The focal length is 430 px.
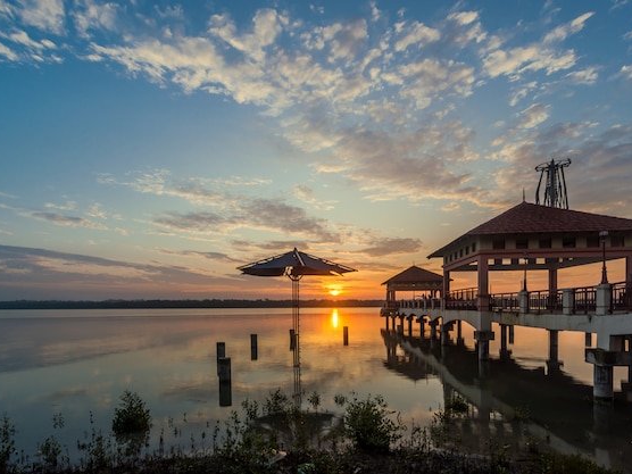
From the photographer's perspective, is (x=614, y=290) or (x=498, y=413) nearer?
(x=498, y=413)

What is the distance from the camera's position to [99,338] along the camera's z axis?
3974cm

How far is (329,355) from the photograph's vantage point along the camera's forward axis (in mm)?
25859

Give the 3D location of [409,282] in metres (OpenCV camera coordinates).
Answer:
(9.40, 4.59, 43.37)

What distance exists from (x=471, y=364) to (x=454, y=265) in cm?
766

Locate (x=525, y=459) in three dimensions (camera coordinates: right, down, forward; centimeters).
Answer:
(373, 398, 774)

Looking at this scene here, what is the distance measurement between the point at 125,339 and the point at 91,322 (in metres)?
41.4

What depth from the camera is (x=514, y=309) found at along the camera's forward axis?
19325mm

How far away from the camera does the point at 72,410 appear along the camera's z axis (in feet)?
42.1

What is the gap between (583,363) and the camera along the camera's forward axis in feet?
72.6

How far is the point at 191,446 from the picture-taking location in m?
9.00

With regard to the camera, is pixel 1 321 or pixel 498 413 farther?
pixel 1 321

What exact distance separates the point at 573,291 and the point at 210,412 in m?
12.4

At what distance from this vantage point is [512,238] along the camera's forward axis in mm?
21153

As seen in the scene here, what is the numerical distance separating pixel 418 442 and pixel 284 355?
18.7 meters

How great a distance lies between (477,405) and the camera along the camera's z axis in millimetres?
12588

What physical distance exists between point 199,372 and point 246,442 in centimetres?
1396

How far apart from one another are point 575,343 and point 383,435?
1253 inches

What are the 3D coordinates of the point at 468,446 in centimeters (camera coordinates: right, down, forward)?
(302, 414, 856)

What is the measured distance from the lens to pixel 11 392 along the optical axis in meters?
15.9

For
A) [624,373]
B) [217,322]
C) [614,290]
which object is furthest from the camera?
[217,322]

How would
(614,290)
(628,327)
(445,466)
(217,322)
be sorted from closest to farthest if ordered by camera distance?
(445,466) < (628,327) < (614,290) < (217,322)
